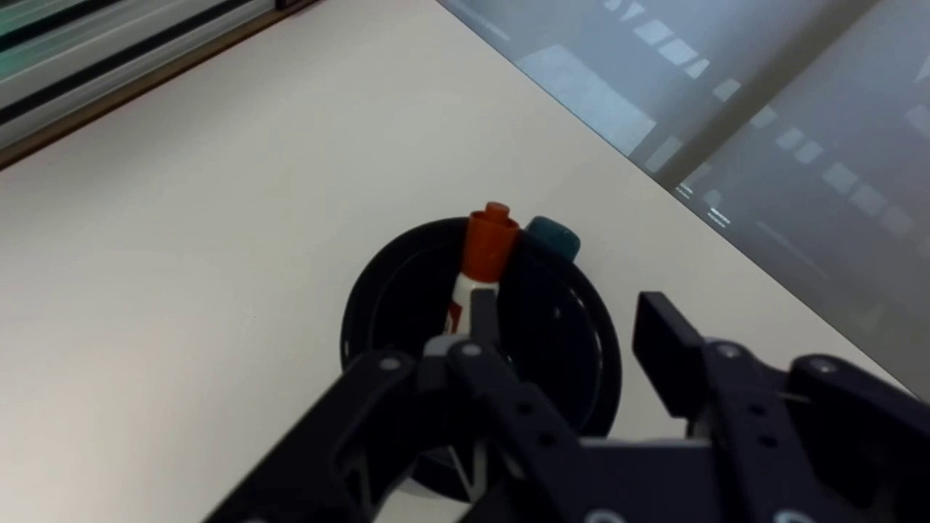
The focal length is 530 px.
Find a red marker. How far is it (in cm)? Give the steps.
Position in the image: (492, 227)
Edges: (462, 265), (501, 275)
Apparent span = sqrt((501 - 462)^2 + (275 - 265)^2) = 40 px
Actual span: about 1.5 cm
Depth = focal length * actual span / apparent span = 530 * 1.5 / 40 = 19.9 cm
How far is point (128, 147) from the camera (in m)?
0.285
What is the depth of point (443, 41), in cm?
38.0
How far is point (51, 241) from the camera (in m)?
0.255
